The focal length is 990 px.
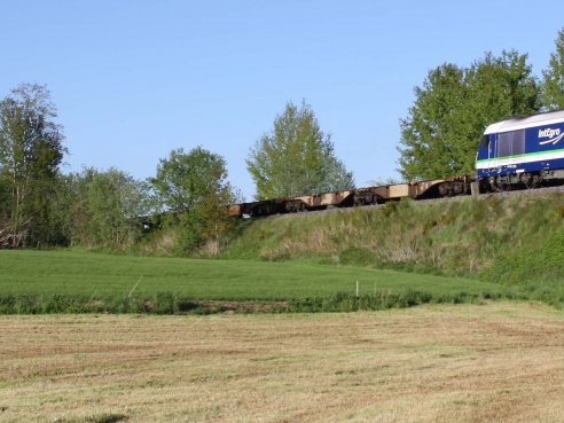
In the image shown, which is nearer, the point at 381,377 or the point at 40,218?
the point at 381,377

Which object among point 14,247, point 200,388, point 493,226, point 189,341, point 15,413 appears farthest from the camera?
point 14,247

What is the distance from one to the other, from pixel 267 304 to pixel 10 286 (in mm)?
7672

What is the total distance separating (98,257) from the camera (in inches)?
1731

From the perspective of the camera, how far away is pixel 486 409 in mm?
12896

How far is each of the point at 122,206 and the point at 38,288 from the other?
36953 mm

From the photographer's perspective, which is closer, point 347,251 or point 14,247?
point 347,251

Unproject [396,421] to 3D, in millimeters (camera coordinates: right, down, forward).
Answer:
(1375, 2520, 11922)

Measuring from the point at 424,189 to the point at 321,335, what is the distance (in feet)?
115

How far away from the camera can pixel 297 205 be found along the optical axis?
220ft

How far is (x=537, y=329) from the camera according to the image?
25.8 meters

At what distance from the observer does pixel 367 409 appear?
1287cm

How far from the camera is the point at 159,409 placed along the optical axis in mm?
12776

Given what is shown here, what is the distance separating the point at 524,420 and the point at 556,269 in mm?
29833

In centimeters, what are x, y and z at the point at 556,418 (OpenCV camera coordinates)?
(342, 259, 1220)

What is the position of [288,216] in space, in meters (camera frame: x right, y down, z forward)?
(0.42, 0.28, 63.17)

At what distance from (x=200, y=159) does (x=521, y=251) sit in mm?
24288

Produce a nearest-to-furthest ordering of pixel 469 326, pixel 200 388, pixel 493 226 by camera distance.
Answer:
pixel 200 388 < pixel 469 326 < pixel 493 226

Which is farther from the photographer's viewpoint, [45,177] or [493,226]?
[45,177]

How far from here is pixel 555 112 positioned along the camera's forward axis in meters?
49.1

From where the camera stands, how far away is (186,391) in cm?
1454

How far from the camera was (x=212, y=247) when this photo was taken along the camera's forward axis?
2483 inches

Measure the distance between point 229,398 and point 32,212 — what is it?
2361 inches
